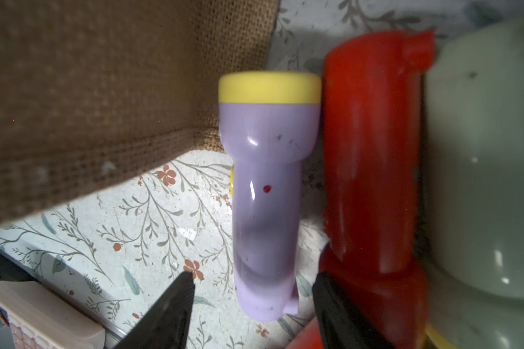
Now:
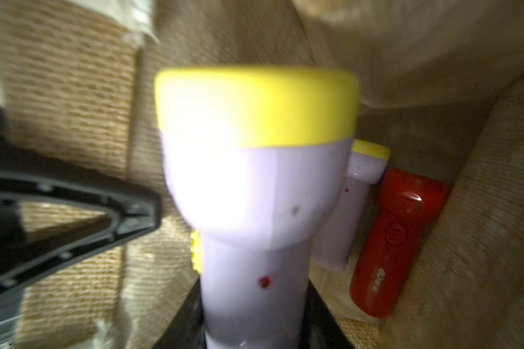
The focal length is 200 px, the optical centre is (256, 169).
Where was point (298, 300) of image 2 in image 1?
on the gripper
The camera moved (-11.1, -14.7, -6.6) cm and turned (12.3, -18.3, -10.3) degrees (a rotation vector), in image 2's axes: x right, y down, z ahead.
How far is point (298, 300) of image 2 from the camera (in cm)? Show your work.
Same point in image 1: it moves with the camera, so can't triangulate
Estimated depth ~ 6.5 cm
